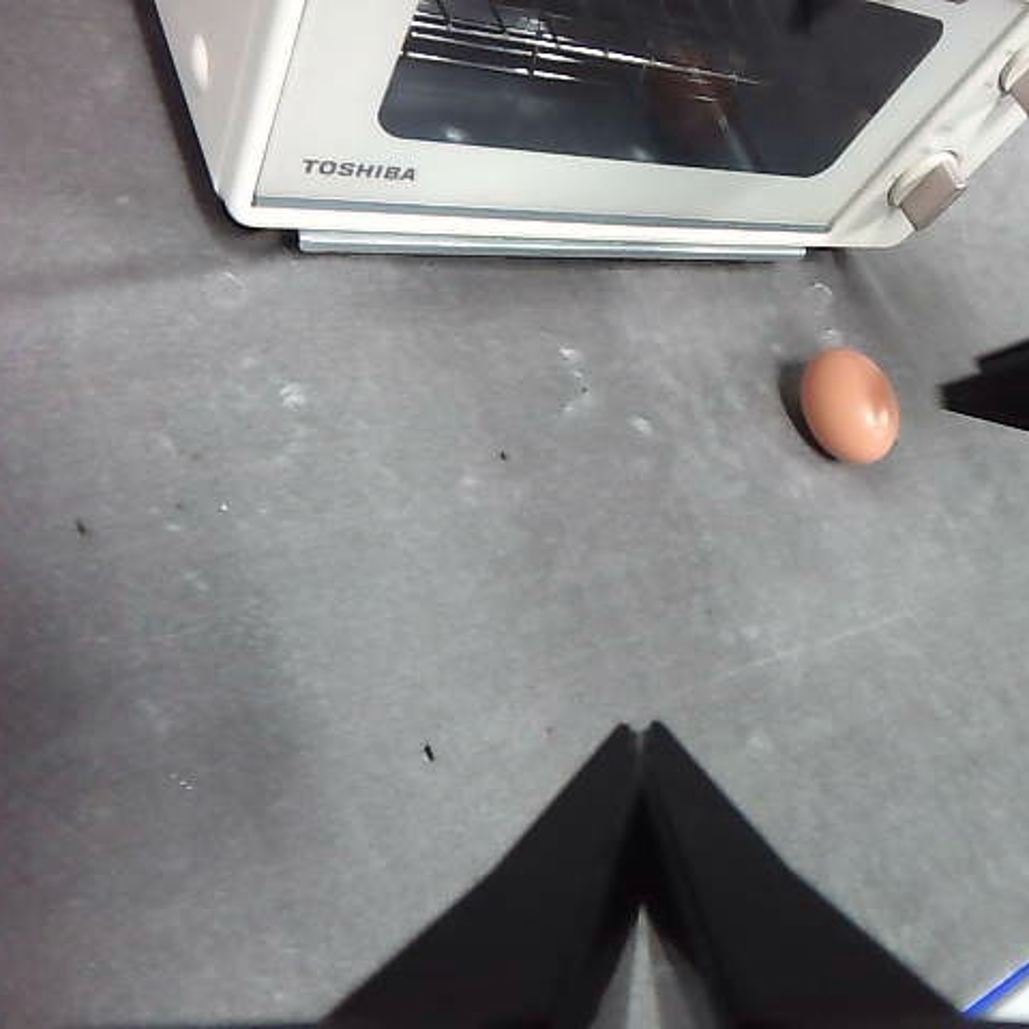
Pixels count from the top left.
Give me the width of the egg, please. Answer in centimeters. 4.4 cm.
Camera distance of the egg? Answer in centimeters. 45.9 cm.
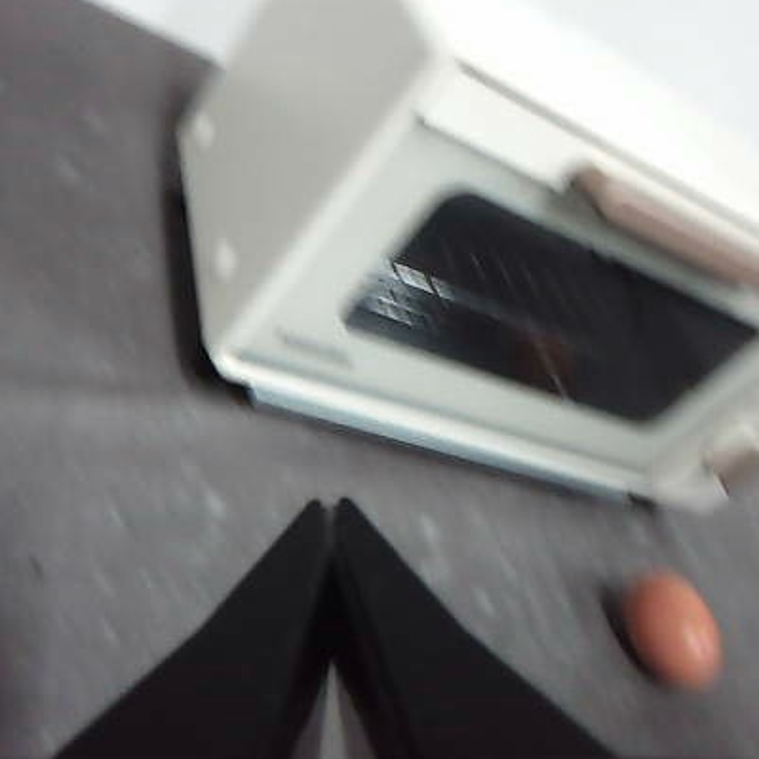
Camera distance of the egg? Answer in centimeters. 44.5 cm.
